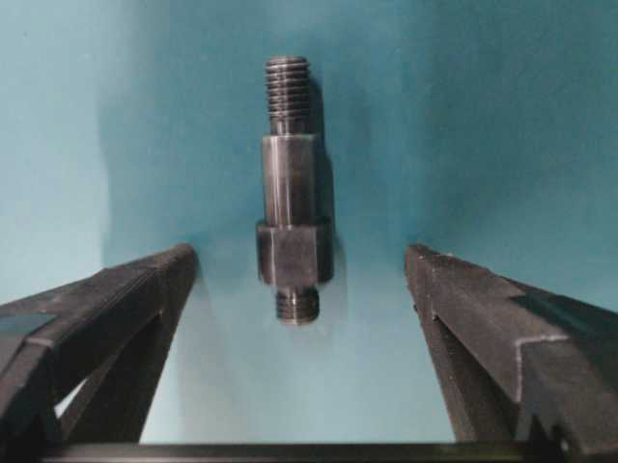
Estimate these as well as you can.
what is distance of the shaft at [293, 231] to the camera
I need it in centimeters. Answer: 15.2cm.
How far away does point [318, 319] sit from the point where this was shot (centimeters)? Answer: 17.4cm.
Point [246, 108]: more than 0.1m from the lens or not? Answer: Yes.
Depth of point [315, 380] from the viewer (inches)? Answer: 7.0in.
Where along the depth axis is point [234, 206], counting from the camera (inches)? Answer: 6.5in.
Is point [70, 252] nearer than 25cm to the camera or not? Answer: Yes.
